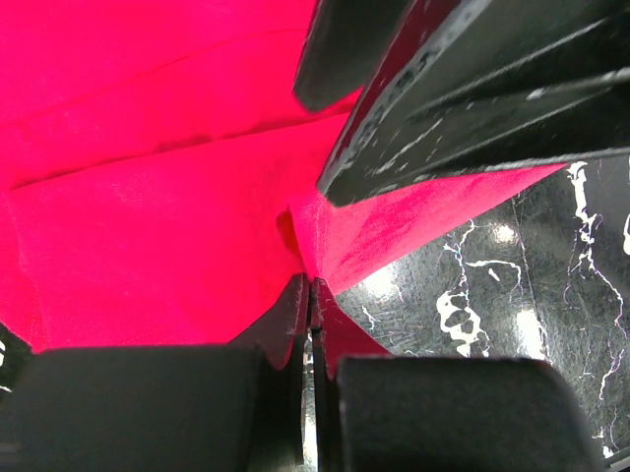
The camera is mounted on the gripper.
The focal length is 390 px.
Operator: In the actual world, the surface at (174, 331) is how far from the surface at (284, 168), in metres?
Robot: around 0.096 m
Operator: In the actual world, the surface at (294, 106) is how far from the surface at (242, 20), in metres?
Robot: around 0.043 m
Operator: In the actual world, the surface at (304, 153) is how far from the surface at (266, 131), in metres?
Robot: around 0.021 m
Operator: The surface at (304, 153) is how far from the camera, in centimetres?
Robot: around 17.8 cm
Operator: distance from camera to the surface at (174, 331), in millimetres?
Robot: around 187 mm
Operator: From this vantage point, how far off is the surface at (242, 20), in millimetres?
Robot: around 168 mm
